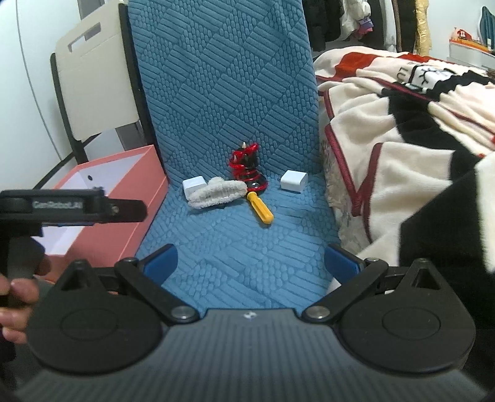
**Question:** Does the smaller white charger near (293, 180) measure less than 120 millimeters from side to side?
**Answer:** Yes

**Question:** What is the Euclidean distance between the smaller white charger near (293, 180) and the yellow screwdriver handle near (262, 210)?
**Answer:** 95 millimeters

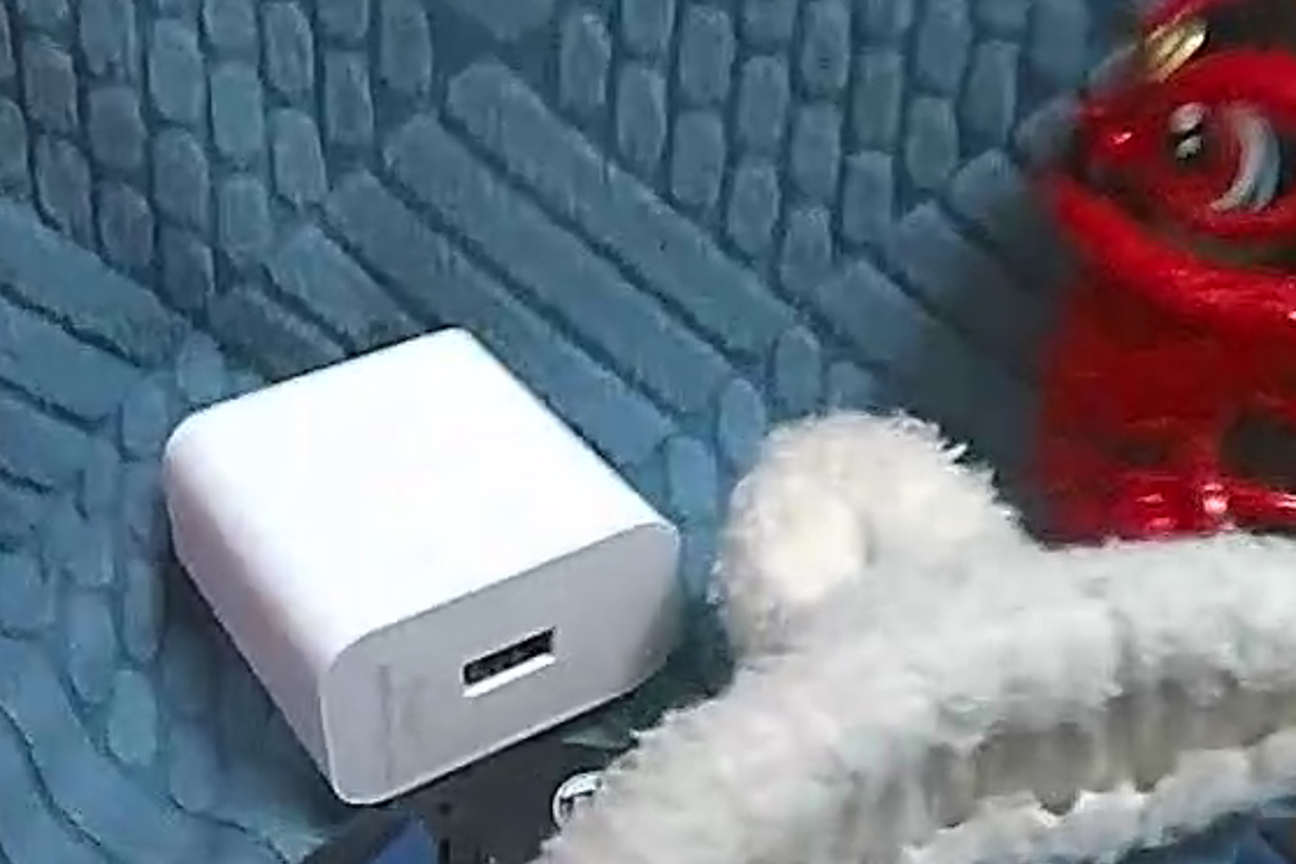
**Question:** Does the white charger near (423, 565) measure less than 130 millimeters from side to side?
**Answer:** Yes

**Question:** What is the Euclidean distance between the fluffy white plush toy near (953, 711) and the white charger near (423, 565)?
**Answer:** 66 millimeters

